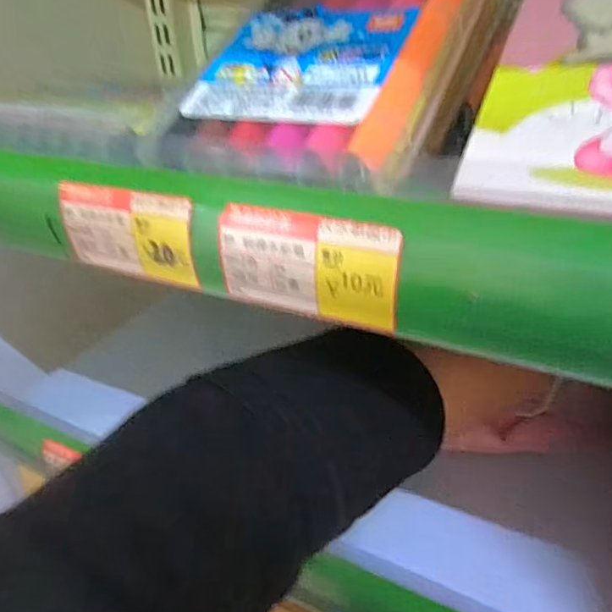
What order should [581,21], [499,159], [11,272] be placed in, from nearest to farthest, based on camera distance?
1. [499,159]
2. [581,21]
3. [11,272]

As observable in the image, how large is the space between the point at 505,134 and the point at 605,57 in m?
0.04

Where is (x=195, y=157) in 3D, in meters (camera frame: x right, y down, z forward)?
(-0.042, -0.056, 0.202)

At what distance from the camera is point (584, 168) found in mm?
153

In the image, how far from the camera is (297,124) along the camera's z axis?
0.19 meters

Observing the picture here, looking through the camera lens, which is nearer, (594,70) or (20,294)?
(594,70)

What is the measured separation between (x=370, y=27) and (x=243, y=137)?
72 mm

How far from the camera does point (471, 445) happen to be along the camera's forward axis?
33.9 centimetres

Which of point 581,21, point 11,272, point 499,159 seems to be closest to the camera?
point 499,159

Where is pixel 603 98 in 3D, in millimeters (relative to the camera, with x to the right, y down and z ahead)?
(91, -63, 165)

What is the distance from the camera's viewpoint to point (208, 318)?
49.2cm

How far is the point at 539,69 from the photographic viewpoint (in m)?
0.18

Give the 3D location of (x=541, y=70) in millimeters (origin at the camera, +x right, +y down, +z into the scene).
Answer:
(78, -78, 180)

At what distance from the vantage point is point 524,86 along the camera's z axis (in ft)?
0.58

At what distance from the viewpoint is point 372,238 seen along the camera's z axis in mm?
170

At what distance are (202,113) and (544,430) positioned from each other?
27.6 centimetres

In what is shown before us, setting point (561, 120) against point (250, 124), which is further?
point (250, 124)

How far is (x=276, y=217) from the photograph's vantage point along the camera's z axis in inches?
7.26

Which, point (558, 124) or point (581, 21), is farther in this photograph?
point (581, 21)

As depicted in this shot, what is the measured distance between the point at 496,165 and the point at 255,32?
13.5cm

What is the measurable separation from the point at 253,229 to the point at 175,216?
0.04 meters

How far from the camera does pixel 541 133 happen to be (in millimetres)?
164
